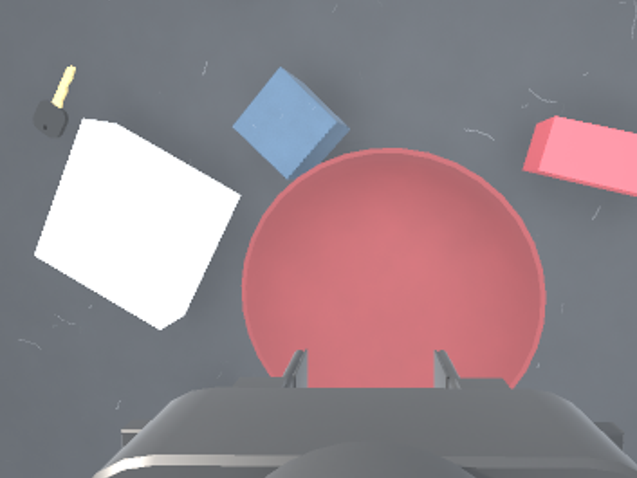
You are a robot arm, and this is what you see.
<question>Is the cube at pixel (289, 125) further away from the camera than the key at pixel (53, 110)? (Y/N)</question>
<answer>N</answer>
<question>Is the block at pixel (607, 157) further away from the camera than the box at pixel (134, 222)? (Y/N)</question>
<answer>N</answer>
<question>Is the surface at (601, 35) further away from the camera than the surface at (213, 128)? (Y/N)</question>
<answer>N</answer>
<question>Is the bowl at pixel (392, 275) further away from the camera than the surface at (417, 159)? (Y/N)</question>
<answer>Y</answer>
<question>Is the surface at (585, 305) further away from the camera than the surface at (560, 161)? (Y/N)</question>
<answer>Y</answer>
<question>Find the depth of the surface at (419, 26).</question>
<answer>Roughly 0.287m</answer>
<question>Where along the depth axis is the surface at (257, 130), counting from the camera?</question>
<answer>Roughly 0.277m</answer>
